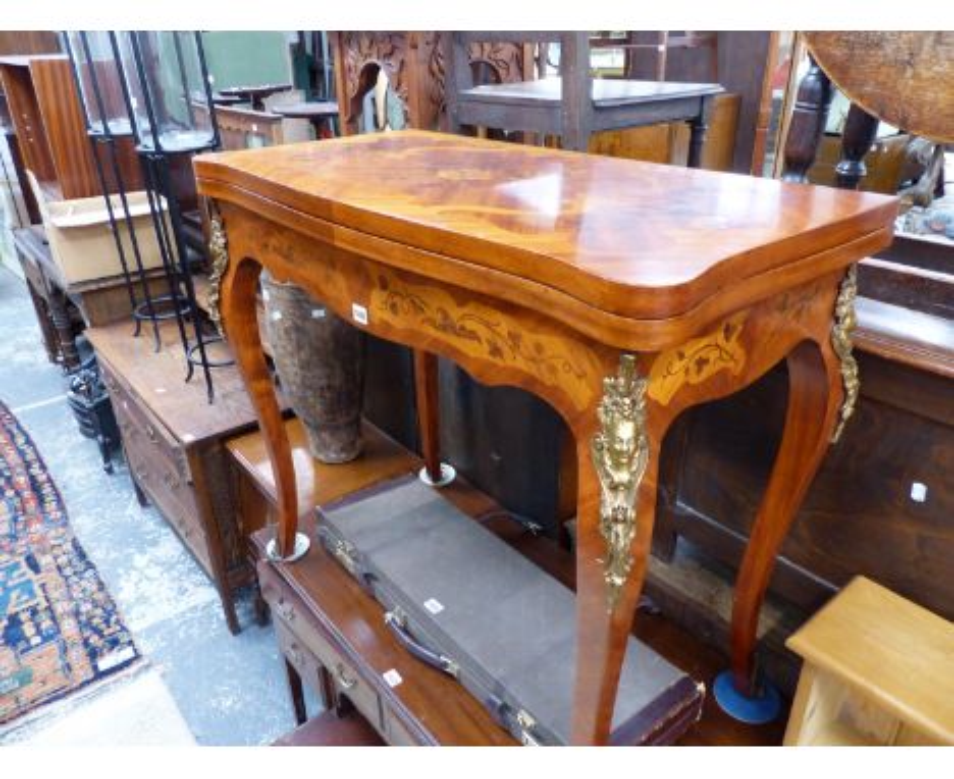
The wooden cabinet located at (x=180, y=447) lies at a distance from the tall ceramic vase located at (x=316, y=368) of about 40 cm.
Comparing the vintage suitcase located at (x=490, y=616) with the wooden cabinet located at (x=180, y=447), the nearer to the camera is the vintage suitcase.
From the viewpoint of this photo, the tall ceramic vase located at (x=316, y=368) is 231 cm away.
